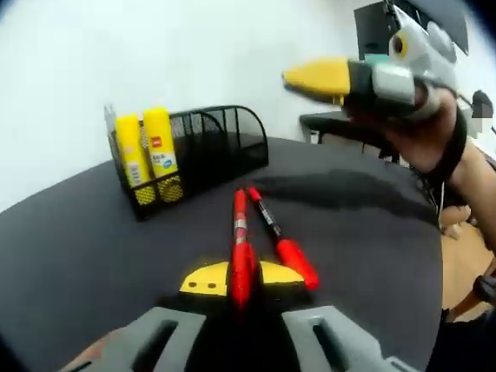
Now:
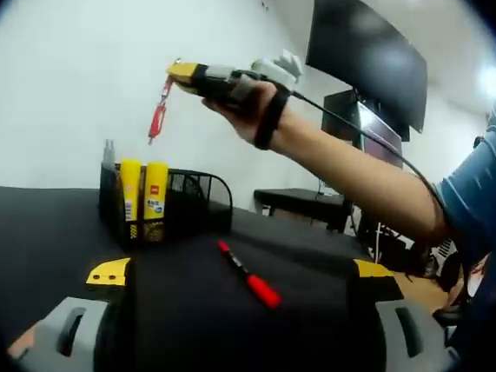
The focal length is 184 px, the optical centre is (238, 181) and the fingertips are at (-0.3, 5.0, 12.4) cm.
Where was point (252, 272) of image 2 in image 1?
[283, 234]
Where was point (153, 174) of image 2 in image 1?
[151, 124]
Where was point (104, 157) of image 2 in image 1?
[107, 124]
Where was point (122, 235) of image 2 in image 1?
[136, 203]
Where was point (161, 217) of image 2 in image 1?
[174, 171]
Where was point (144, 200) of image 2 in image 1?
[150, 156]
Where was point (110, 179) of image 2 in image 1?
[115, 145]
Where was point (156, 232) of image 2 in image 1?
[174, 189]
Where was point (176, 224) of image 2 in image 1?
[199, 173]
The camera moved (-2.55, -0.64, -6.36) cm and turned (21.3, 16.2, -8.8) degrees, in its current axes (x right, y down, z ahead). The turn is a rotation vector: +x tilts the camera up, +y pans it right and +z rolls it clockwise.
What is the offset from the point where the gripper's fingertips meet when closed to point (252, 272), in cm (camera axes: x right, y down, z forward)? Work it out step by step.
Same point in image 1: (283, 234)
Lens distortion: too large to triangulate
Estimated depth ≈ 20.0 cm
Right of the camera ≈ 1.6 cm
Down from the camera ≈ 10.8 cm
Offset = (right, down, depth) − fingertips = (1.6, 10.8, 20.0) − (-0.3, 5.0, 12.4) = (1.9, 5.8, 7.6) cm
Would the fingertips close on that exact spot? no
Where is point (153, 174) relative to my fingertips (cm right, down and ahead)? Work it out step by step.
Same point in image 1: (151, 124)
Lens distortion: noticeable, but triangulation still works here
Corrected for the turn = (151, 124) rotated by (-21.3, -16.2, 8.8) degrees = (90, 172)
Parallax in x = 90 − 153 = -63 px
Pixels from centre = 90 − 238 = -148 px
Depth = (focal length × move right − pixels from centre × move ahead) ÷ parallax = (184 × (-2.55) − (-148) × (-6.36)) ÷ (-63) = (-469.2 − 941.28) ÷ (-63) = -1410.48 ÷ (-63) = 22.4 cm
Right of the camera ≈ -11.2 cm
Down from the camera ≈ -0.9 cm
Offset = (right, down, depth) − fingertips = (-11.2, -0.9, 22.4) − (-0.3, 5.0, 12.4) = (-10.9, -5.9, 10.0) cm
Would the fingertips close on that exact spot? no
